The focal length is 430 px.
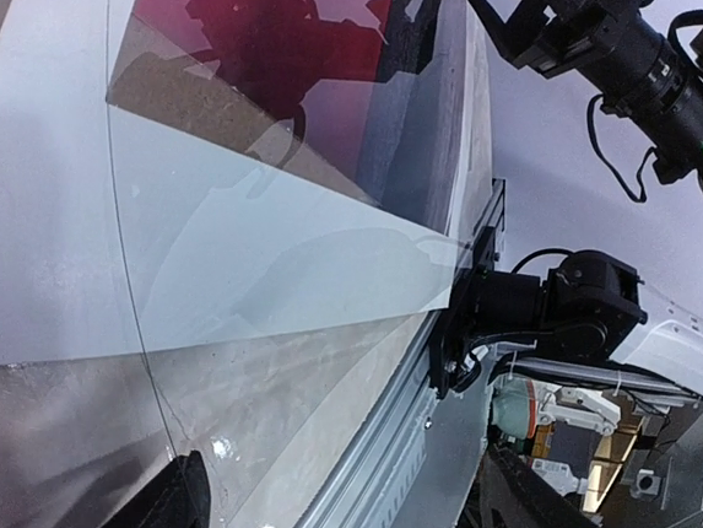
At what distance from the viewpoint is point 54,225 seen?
70mm

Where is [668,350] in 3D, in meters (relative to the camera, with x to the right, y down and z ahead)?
(0.272, 0.074, 0.299)

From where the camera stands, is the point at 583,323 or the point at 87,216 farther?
the point at 583,323

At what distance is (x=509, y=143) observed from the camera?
50.2 centimetres

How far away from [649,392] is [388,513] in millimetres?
498

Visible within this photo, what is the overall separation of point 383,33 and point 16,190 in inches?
6.49

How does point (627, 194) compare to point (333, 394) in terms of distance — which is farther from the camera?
point (627, 194)

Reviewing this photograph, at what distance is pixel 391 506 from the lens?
285 millimetres

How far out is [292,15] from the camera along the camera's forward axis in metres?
0.121

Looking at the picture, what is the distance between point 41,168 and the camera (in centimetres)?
6.5

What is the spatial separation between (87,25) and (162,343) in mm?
75

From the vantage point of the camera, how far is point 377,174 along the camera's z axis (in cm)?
18.7

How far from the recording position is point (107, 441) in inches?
3.33

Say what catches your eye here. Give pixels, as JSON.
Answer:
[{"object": "thin clear sheet", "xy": [312, 372]}]

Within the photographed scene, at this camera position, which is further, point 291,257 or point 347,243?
point 347,243

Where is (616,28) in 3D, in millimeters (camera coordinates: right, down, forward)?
(137, -119, 170)

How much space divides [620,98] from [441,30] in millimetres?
120

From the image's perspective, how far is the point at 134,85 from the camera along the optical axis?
8.0 centimetres
